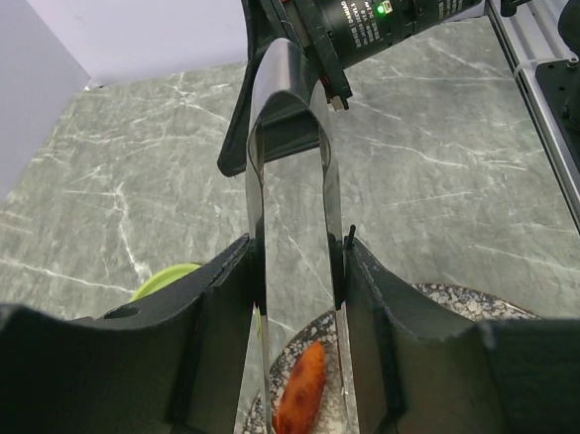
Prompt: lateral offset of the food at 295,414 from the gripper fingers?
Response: Left: 0.008m.

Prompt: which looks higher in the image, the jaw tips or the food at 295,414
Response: The jaw tips.

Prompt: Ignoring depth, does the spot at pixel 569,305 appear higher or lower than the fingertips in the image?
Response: Lower.

